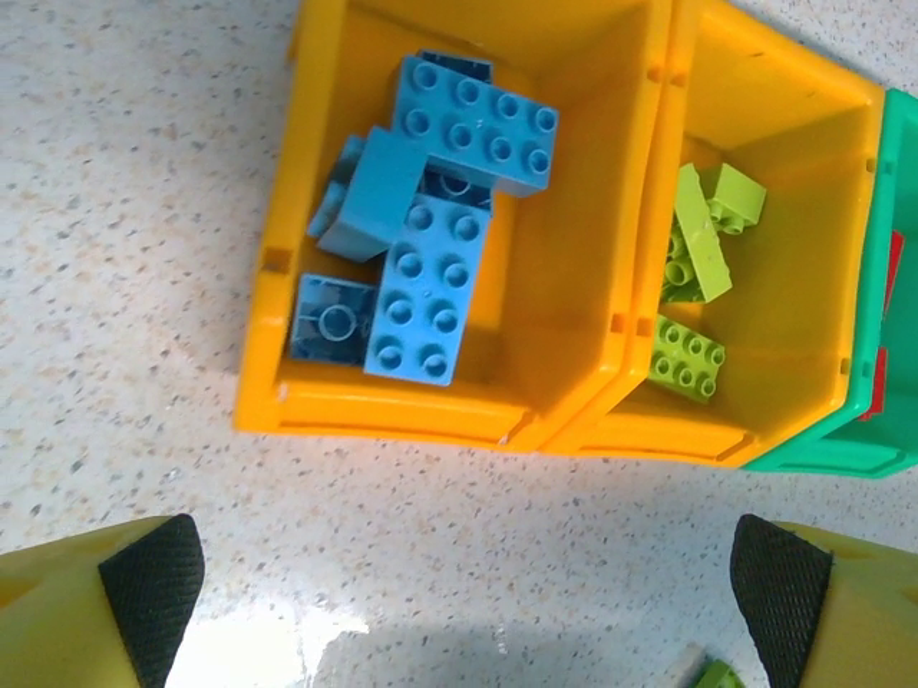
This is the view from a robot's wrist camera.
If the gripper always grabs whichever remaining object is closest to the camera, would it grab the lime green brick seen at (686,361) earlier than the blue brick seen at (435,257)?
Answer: No
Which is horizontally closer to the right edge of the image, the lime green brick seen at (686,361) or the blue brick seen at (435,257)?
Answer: The lime green brick
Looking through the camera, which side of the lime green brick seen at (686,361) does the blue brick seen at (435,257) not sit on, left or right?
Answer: Right
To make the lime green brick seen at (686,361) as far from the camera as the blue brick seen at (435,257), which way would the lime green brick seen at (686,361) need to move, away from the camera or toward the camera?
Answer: Toward the camera
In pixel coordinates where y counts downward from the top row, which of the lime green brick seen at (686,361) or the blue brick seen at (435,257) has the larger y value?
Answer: The lime green brick
